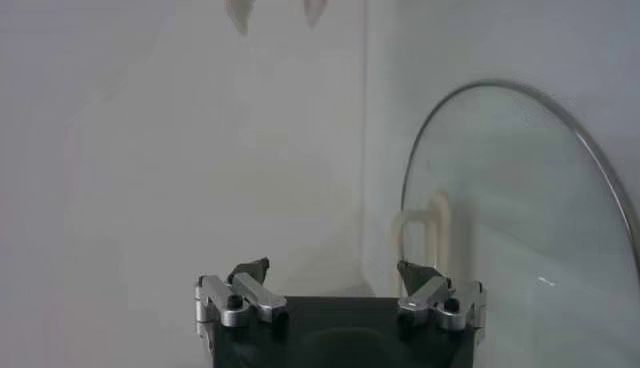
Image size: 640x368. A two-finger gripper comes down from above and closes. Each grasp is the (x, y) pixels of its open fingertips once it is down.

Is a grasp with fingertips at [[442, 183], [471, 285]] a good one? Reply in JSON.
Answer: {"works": true}

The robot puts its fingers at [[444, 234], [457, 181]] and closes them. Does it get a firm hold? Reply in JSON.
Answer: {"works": true}

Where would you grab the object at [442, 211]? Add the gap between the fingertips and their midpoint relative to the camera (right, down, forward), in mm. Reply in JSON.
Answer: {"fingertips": [[441, 192], [470, 279]], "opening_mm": 76, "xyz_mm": [112, 41, 277]}

